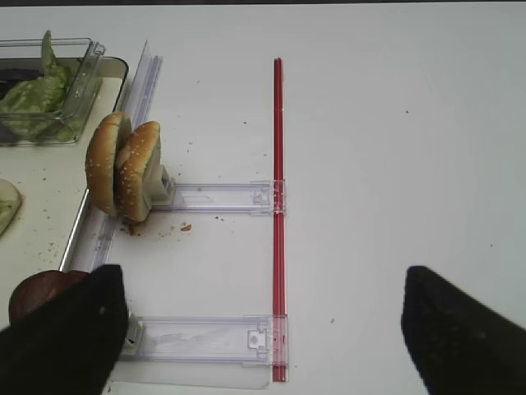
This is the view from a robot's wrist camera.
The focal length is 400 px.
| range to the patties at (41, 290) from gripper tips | 0.227 m |
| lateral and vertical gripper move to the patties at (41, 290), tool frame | 0.154 m to the left, then 0.097 m down |
